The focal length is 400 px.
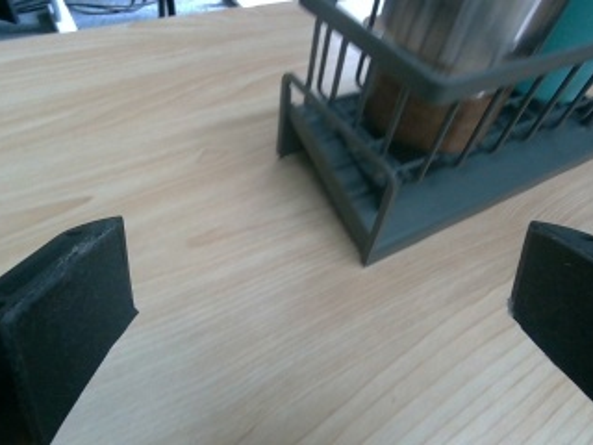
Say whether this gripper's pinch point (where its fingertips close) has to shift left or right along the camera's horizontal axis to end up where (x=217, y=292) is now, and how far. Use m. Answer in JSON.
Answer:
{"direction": "left", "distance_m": 0.043}

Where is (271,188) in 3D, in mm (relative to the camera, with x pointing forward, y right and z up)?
(238, -15, 20)

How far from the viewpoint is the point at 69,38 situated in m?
0.323

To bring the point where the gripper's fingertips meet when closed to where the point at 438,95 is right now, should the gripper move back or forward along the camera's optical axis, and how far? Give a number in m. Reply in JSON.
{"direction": "forward", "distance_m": 0.024}

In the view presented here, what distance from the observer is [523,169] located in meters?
0.254

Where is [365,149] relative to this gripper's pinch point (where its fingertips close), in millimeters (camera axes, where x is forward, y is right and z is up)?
(63, 24, 40)

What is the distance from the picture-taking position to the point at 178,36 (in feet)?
1.132

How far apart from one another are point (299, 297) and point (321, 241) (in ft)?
0.120

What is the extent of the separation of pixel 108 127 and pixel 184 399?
183mm

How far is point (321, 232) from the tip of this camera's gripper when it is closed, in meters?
0.107

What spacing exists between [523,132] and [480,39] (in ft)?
0.421

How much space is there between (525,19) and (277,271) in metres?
0.148

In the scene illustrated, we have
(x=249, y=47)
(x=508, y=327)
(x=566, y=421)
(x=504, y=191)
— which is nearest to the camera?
(x=566, y=421)

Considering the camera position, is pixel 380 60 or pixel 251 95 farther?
pixel 251 95

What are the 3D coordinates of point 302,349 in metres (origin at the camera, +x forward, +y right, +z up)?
(0.177, 0.003, -0.056)

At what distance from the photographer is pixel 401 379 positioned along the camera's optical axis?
17.4 centimetres

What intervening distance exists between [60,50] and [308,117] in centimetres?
22.4

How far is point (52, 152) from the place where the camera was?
0.235 metres

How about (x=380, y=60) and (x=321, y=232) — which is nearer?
(x=380, y=60)

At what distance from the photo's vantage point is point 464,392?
0.174 meters

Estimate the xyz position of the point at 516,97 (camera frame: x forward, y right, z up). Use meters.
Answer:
(0.251, 0.135, 0.077)

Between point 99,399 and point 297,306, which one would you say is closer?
point 99,399

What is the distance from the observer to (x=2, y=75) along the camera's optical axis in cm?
27.9

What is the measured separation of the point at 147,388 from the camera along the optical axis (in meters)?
0.158

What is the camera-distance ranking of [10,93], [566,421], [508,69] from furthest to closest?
[10,93]
[566,421]
[508,69]

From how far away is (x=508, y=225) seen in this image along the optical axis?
242mm
